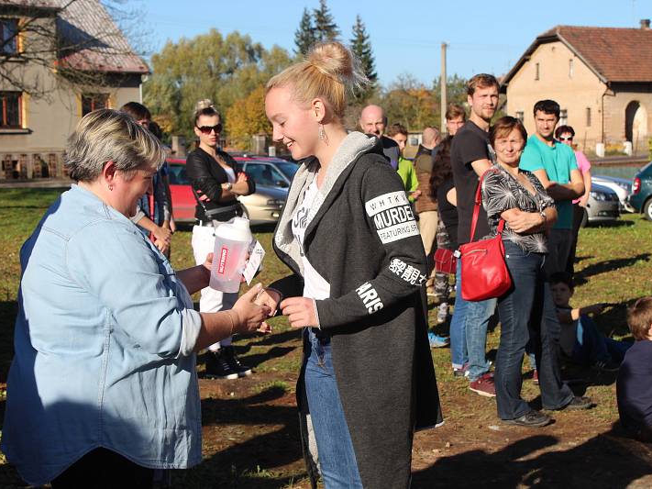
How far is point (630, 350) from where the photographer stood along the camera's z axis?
5541 mm

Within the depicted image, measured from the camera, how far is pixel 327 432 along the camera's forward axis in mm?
3078

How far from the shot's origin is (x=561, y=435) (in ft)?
18.1

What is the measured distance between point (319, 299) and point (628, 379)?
3184 millimetres

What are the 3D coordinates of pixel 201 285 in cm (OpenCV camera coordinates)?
(-51, 17, 356)

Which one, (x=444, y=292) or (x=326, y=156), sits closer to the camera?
(x=326, y=156)

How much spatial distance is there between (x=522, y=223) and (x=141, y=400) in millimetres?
3188

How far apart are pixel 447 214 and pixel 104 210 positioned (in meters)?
5.63

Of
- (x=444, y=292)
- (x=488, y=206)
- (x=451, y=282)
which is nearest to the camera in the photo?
(x=488, y=206)

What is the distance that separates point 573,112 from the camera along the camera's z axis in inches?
2337

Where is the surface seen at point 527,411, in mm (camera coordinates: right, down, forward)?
(1295, 1071, 5625)

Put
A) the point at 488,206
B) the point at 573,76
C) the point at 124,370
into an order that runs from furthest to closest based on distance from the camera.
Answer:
the point at 573,76, the point at 488,206, the point at 124,370

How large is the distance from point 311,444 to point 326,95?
1.29m

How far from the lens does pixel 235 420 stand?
19.2 feet

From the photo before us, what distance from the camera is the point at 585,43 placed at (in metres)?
57.4

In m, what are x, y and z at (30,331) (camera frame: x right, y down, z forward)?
(-0.91, 0.27, 2.70)

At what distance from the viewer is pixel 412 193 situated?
1047 cm

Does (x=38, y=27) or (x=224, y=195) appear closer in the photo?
(x=224, y=195)

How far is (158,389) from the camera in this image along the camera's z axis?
272 centimetres

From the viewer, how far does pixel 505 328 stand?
214 inches

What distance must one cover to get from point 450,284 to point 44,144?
34.8 metres

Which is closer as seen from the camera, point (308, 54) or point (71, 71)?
point (308, 54)

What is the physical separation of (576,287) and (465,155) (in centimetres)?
616
